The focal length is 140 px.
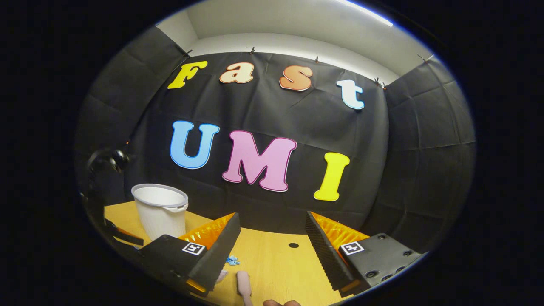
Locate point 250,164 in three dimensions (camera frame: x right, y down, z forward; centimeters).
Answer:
(-10.3, 4.3, 60.7)

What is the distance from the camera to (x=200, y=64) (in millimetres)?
643

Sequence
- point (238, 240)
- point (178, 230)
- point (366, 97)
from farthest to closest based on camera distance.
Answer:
point (366, 97), point (238, 240), point (178, 230)

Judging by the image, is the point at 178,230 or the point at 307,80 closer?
the point at 178,230

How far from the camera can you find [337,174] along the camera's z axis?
0.616 meters

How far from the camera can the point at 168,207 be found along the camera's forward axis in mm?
267

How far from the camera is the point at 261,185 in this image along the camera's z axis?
23.82 inches

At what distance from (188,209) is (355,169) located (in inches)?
37.66

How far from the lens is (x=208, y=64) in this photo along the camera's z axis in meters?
0.649

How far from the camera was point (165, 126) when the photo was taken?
609 millimetres

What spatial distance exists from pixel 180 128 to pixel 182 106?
156mm

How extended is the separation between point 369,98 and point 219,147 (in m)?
1.014

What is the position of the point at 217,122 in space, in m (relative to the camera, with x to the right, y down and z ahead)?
(-0.277, -0.195, 0.624)

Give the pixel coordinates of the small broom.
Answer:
(243, 284)

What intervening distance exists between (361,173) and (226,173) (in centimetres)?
69.9

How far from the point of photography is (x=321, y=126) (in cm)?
63.1

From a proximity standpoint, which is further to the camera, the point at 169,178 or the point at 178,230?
the point at 169,178

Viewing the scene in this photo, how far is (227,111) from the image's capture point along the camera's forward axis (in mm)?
625
